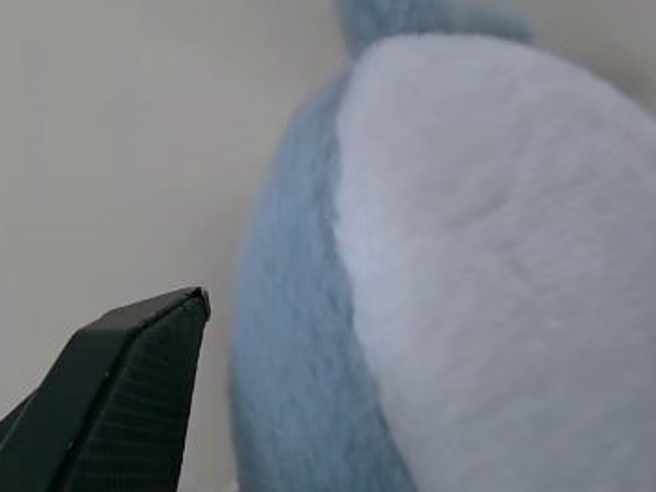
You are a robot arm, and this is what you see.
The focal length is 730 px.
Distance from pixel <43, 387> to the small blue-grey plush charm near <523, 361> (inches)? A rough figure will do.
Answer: 2 in.
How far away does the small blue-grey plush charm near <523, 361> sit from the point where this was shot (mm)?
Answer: 64 mm.
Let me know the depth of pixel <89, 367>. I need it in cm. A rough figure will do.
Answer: 8 cm.
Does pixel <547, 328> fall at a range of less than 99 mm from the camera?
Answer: Yes.
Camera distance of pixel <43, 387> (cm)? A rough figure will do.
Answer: 7 cm.
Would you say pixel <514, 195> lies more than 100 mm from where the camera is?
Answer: No.
